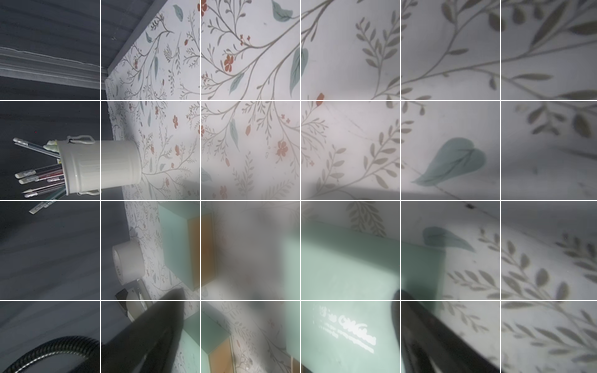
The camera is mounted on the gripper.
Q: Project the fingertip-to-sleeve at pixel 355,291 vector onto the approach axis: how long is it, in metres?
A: 0.017
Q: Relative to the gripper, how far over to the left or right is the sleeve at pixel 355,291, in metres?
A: 0.036 to the right
